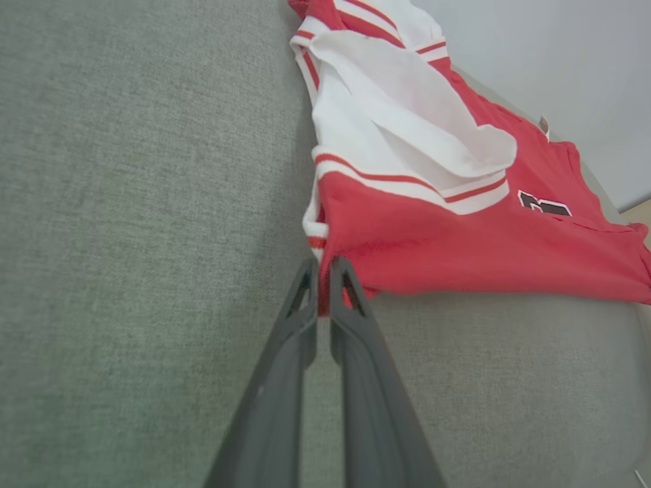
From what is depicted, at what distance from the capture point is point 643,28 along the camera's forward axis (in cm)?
62.9

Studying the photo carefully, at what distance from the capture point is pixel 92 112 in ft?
0.382

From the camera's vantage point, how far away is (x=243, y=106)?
157 millimetres

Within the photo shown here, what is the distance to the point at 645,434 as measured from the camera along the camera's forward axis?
0.878 ft

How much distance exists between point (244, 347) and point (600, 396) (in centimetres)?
27.8

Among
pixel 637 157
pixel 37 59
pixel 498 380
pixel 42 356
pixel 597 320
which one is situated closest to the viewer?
pixel 42 356

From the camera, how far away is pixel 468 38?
0.625m

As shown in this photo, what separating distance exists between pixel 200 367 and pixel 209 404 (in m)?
0.012

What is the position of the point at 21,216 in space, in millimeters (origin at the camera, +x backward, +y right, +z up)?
(-95, -92, 8)

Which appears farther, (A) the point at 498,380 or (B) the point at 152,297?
(A) the point at 498,380

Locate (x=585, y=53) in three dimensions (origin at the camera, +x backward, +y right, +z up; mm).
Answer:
(-671, 549, 403)

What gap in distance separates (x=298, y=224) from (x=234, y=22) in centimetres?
12.9

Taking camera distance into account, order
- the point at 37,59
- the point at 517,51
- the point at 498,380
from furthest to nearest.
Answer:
the point at 517,51 → the point at 498,380 → the point at 37,59

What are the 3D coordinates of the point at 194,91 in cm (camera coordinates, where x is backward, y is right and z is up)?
(-14.5, -5.9, 6.9)

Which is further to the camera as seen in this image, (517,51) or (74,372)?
(517,51)

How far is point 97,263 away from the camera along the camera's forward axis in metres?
0.102

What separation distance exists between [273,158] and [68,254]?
0.294 feet

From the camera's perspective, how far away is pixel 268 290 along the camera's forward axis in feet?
0.429

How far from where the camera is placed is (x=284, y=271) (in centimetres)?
13.7

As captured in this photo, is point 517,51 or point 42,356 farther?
point 517,51

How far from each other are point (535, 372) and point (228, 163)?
222 millimetres

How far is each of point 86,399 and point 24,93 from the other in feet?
0.341

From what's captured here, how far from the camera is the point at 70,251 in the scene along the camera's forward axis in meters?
0.100
